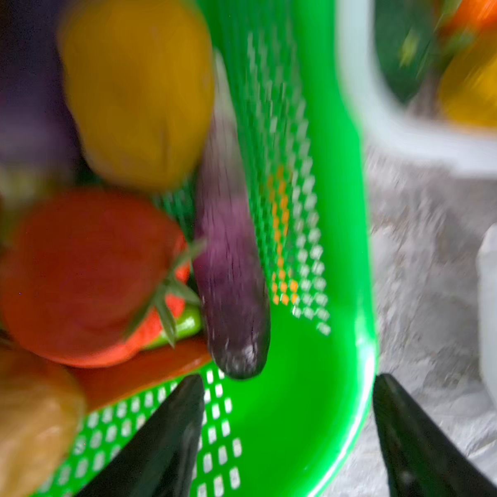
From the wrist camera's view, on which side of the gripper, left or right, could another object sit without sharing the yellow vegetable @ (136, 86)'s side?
right
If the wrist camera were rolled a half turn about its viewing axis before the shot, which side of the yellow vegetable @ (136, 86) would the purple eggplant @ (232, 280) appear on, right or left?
left
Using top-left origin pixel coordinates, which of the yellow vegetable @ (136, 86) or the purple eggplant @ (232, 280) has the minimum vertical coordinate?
the yellow vegetable
